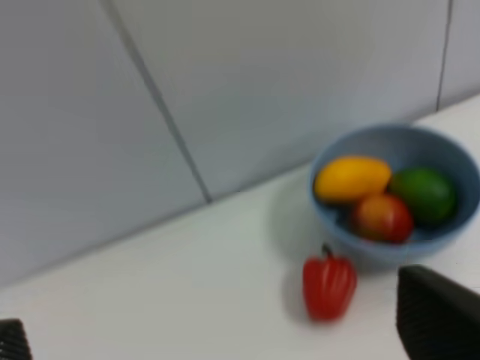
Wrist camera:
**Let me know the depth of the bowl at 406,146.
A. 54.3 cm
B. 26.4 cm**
A

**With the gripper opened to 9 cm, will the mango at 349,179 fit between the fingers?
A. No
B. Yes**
B

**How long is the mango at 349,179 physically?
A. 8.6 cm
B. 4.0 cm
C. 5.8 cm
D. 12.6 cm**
A

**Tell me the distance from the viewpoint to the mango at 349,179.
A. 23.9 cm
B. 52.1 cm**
B

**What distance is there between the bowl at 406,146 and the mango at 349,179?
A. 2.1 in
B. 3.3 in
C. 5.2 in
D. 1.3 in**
B

